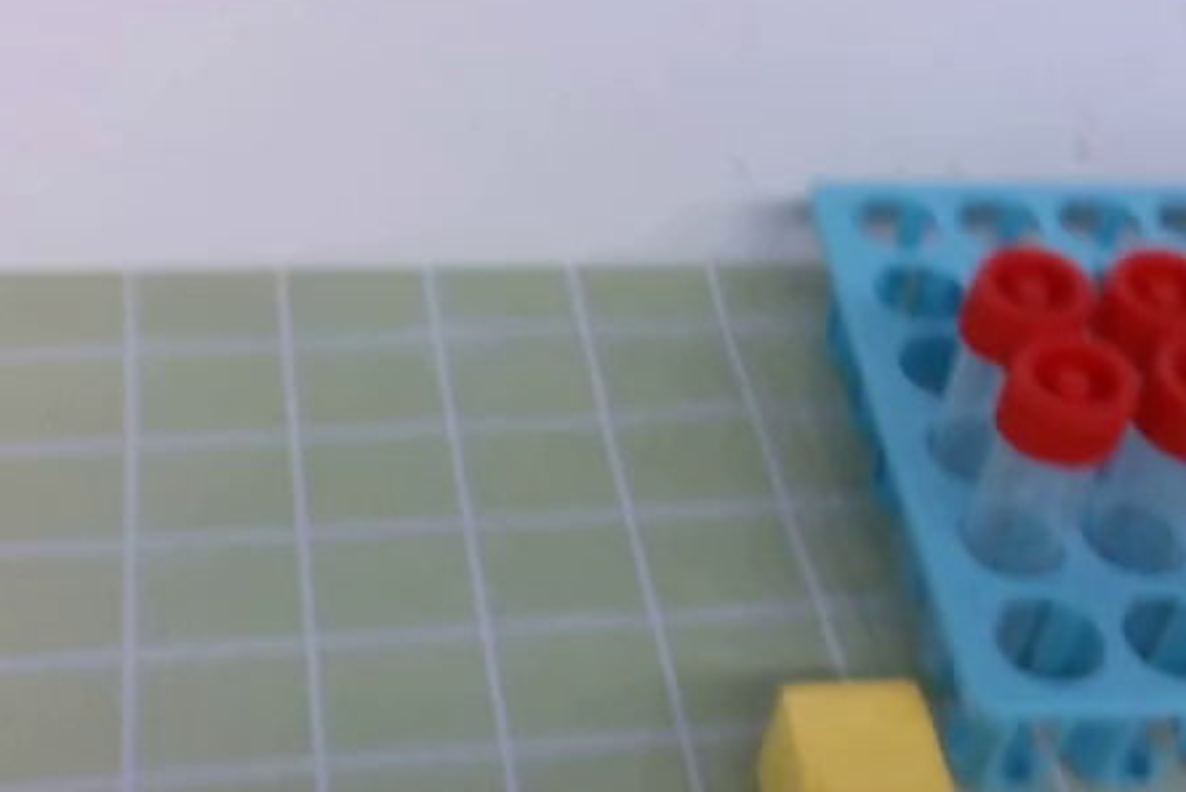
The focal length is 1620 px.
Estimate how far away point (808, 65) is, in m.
0.560
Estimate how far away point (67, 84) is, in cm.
53.1
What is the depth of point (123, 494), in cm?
50.8
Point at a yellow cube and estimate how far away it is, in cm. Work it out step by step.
Pixel: (856, 777)
Edges: (758, 786), (952, 778)
Apparent span = √((952 − 758)² + (786 − 778)²) = 194 px
Physical span ≈ 5.3 cm
Depth = focal length × physical span / apparent span = 1620 × 5.3 / 194 = 44.3 cm
